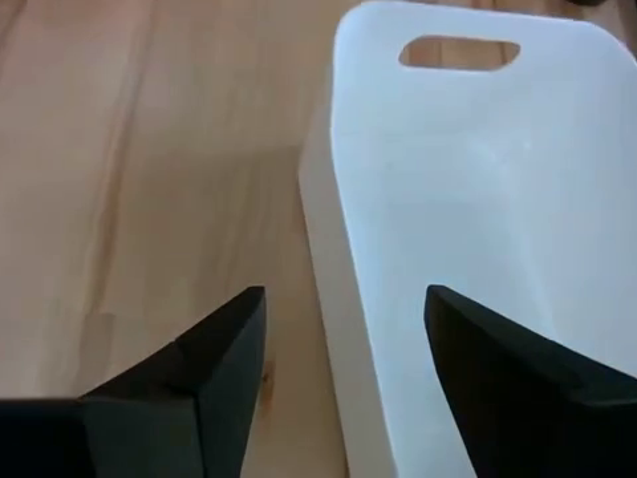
Relative to the camera, the surface at (x=218, y=315) sits at a depth of 8.7 cm.
Straight-line distance, the long wall at (x=321, y=252) to the surface at (x=239, y=402): 10.8 cm.
The long wall at (x=321, y=252) sits 18.4 cm from the camera.
The camera is separated from the surface at (x=390, y=380) by 19.6 cm.
From the lens, the surface at (x=563, y=72) is about 19.7 cm away.
The camera is separated from the surface at (x=226, y=449) by 7.3 cm.
